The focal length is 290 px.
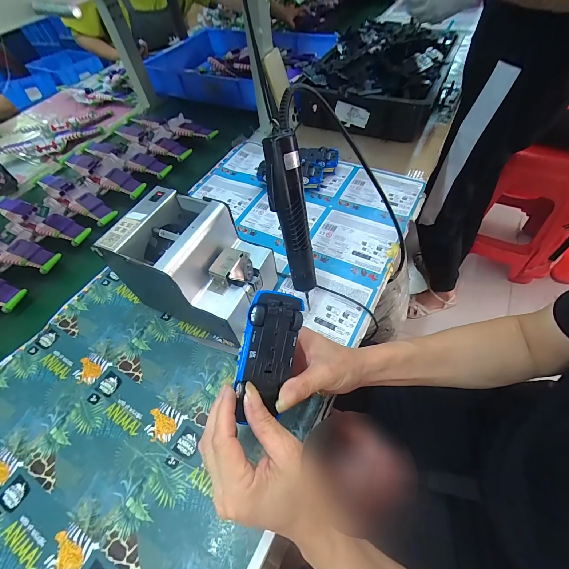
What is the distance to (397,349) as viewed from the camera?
13.98 inches

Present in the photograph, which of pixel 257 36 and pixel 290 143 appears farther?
pixel 257 36

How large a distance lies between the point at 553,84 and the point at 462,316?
3.507 ft

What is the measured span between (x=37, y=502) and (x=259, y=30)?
0.895m

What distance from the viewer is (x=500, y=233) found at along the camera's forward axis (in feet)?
4.750

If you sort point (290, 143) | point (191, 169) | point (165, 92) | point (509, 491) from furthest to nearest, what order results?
point (165, 92) > point (191, 169) > point (509, 491) > point (290, 143)

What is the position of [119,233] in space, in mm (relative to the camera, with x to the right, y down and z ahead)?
(-205, -64, 359)

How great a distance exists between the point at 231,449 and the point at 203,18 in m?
2.235

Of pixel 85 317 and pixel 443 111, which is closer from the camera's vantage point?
pixel 85 317

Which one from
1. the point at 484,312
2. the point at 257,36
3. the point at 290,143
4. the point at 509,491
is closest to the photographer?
the point at 290,143

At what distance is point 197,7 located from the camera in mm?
1606

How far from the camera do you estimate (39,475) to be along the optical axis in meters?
0.343

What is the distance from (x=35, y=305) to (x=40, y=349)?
0.142 metres

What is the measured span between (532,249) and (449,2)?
96.6cm

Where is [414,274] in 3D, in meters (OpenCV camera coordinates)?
(0.628, -0.050, 1.389)

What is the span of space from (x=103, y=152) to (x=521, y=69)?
948 mm

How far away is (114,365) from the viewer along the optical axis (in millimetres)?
415

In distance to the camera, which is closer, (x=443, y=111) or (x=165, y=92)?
(x=443, y=111)

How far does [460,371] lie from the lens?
36.1 centimetres

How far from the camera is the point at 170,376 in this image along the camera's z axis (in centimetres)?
39.9

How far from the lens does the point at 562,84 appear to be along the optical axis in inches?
24.13

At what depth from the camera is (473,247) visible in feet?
3.907

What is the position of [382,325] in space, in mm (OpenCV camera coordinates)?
(345, 145, 1014)
